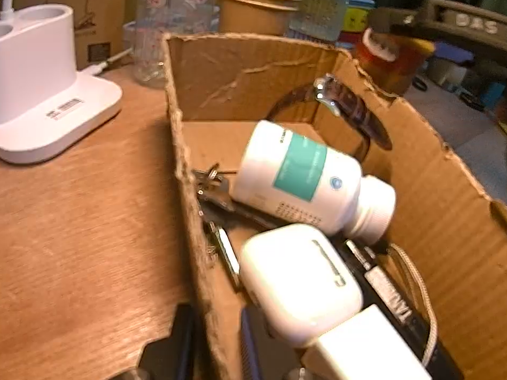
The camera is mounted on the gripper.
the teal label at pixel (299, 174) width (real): 18 millimetres
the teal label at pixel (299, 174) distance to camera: 139 millimetres
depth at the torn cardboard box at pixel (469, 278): 114 millimetres
